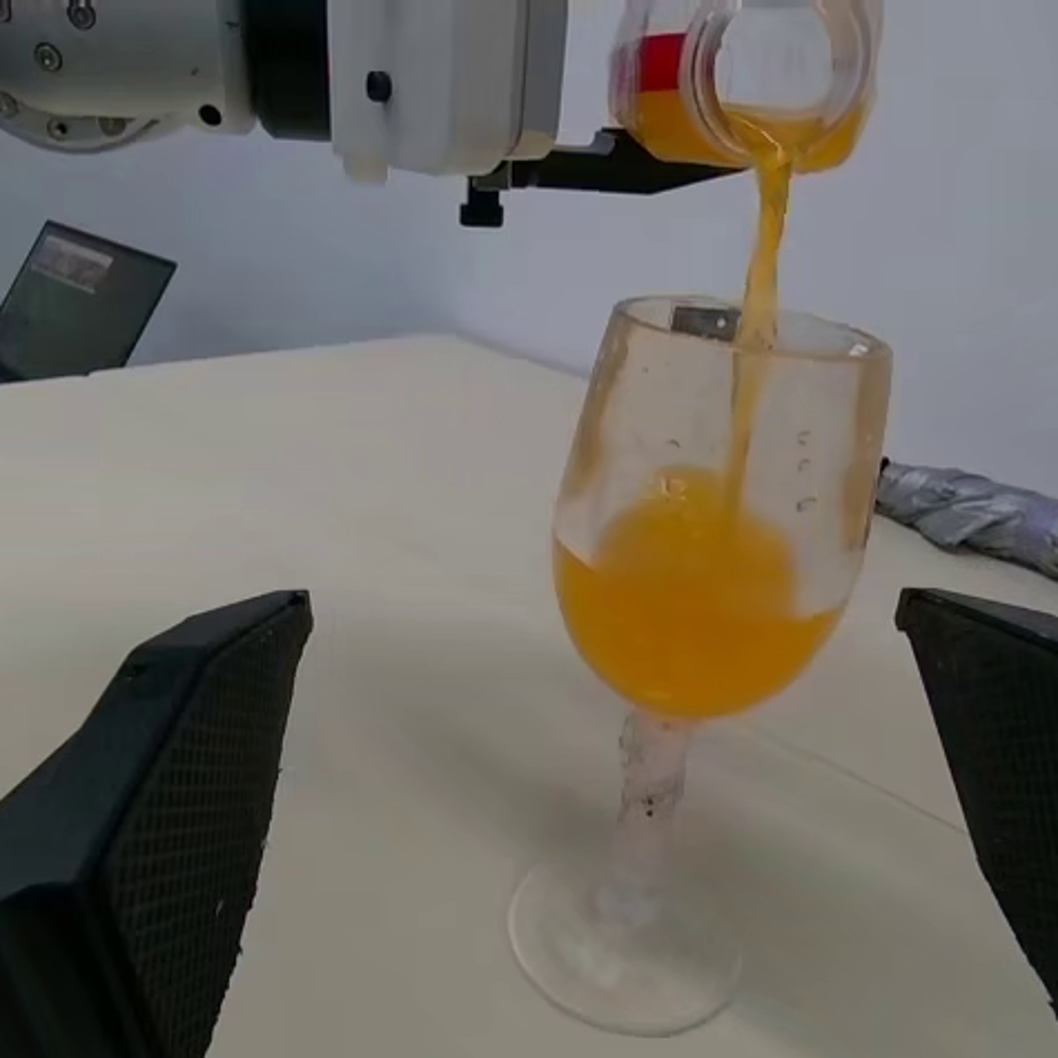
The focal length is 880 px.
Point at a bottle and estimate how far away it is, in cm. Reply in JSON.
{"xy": [713, 76], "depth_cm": 18.5}
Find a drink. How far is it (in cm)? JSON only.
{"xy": [684, 618], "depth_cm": 19.2}
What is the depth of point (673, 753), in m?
0.231
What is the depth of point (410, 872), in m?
0.258
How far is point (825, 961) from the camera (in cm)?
24.6
